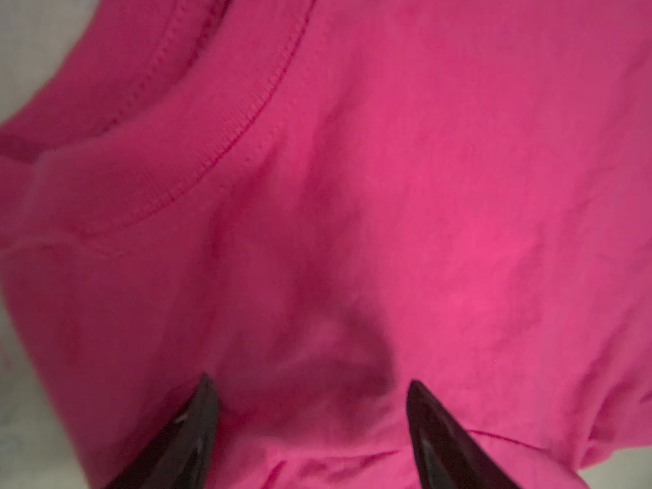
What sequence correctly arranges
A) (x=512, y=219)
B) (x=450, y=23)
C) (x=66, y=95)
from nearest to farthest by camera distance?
(x=66, y=95) < (x=450, y=23) < (x=512, y=219)

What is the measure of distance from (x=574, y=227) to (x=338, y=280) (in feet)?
0.340

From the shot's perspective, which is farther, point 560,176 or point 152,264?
point 560,176

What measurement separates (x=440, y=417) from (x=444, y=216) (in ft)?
0.196

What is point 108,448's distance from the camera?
82 mm

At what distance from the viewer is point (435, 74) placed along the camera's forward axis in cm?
8.8

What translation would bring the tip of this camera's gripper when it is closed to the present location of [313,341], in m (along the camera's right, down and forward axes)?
(0.001, -0.017, 0.001)

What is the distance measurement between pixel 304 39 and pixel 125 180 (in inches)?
2.40

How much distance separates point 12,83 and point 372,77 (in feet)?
0.306

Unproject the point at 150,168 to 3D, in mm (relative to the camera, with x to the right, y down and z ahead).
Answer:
(-48, -19, 71)

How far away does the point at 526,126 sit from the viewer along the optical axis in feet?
0.335

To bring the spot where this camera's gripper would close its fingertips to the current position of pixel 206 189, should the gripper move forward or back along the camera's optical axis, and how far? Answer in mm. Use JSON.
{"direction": "back", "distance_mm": 17}

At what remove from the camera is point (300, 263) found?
0.296ft

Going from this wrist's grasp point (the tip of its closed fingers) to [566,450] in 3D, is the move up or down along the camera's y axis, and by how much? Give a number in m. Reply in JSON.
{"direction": "down", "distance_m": 0.050}

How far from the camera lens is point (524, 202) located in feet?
0.360

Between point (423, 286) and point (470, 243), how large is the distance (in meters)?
0.024

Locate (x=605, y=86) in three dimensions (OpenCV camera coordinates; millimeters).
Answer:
(105, -56, 107)

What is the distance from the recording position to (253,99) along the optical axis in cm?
7.5

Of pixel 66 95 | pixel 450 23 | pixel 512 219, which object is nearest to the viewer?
pixel 66 95

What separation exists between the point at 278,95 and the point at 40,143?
62 millimetres

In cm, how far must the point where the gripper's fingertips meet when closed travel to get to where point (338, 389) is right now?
1.2

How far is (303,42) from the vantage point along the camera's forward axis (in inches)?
2.96

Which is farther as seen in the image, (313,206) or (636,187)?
(636,187)

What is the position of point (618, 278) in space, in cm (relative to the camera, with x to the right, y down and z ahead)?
(13.2, 1.4, 13.2)

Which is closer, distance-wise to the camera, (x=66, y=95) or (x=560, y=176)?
(x=66, y=95)

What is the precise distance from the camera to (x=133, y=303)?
0.078 m

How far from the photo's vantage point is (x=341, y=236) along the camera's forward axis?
0.297ft
